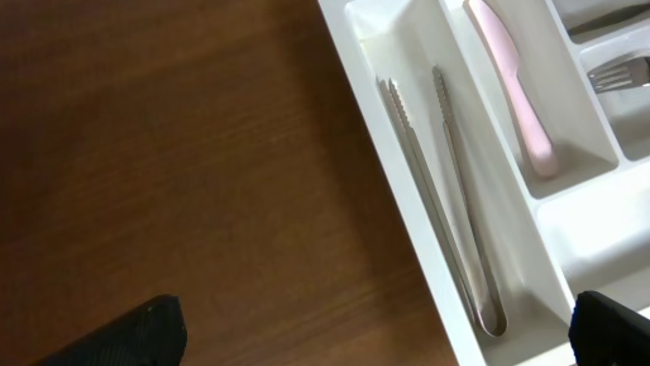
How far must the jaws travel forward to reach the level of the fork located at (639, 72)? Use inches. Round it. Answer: 12 in
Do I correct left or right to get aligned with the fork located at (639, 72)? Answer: right
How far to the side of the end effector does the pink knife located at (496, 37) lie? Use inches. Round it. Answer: right: 4 in
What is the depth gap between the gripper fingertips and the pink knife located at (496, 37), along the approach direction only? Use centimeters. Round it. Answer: 32 cm
